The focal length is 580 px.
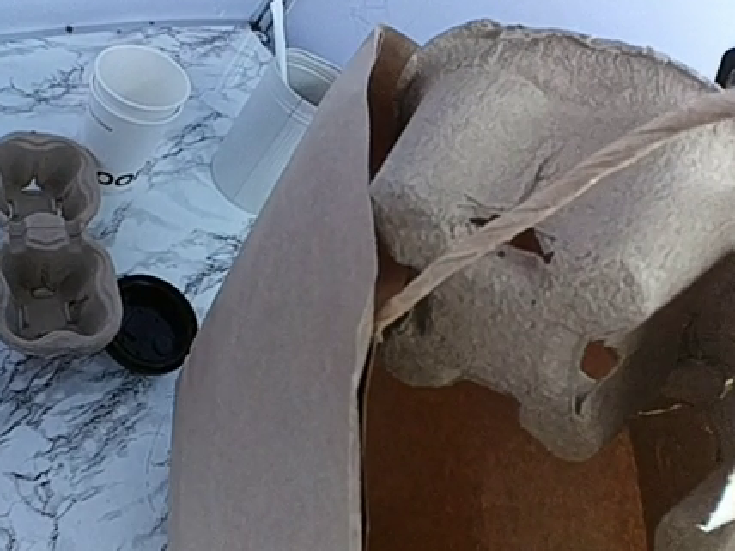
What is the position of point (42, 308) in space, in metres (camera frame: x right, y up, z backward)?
(-0.262, -0.023, -0.417)

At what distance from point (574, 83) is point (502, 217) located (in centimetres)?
3.3

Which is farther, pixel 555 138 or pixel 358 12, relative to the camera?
pixel 358 12

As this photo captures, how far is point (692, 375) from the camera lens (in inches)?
5.46

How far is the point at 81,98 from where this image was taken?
1.864 ft

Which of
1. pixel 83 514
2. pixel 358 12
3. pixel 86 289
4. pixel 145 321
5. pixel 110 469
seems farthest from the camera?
pixel 358 12

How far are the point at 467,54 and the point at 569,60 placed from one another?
24 mm

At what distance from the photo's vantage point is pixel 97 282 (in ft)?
1.371

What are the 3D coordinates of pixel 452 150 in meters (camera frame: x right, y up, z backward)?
(0.017, 0.025, -0.113)

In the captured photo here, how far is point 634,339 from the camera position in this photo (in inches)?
4.40

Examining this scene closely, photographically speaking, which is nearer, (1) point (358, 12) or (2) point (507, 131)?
(2) point (507, 131)

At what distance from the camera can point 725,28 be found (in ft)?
1.766

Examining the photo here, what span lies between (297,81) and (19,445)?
1.433ft

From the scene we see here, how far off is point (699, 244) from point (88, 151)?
50.3 cm

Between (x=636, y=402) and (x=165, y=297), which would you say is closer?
(x=636, y=402)

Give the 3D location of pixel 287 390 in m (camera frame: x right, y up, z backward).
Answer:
(-0.020, -0.028, -0.141)

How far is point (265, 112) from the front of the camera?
0.544 metres

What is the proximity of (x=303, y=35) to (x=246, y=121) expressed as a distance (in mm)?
397

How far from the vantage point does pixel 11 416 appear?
361mm

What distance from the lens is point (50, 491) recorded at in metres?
0.349

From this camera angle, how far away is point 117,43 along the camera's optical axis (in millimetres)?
653

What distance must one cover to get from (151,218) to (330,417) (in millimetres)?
476

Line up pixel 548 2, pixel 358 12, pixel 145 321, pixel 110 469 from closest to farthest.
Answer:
1. pixel 110 469
2. pixel 145 321
3. pixel 548 2
4. pixel 358 12
